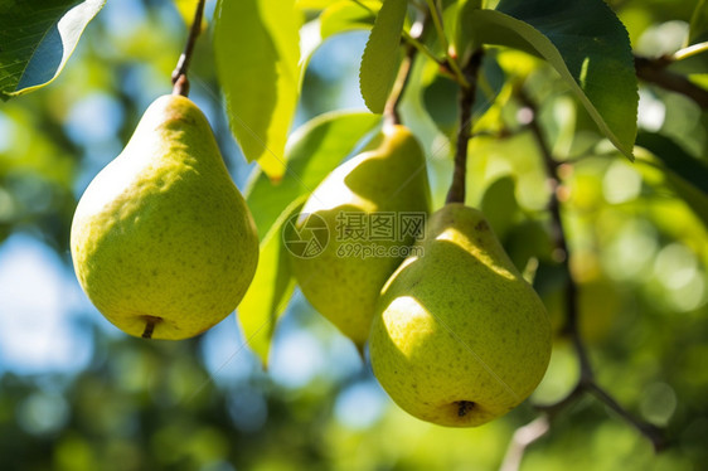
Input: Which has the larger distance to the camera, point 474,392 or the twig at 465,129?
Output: The twig at 465,129.
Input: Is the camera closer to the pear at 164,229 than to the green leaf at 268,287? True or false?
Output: True.
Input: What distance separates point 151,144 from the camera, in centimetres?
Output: Approximately 42.4 cm.
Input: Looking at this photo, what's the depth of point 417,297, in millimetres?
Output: Approximately 407 mm.
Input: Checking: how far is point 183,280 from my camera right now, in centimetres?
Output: Approximately 39.5 cm.
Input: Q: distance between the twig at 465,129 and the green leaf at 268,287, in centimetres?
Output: Approximately 11.3 cm.
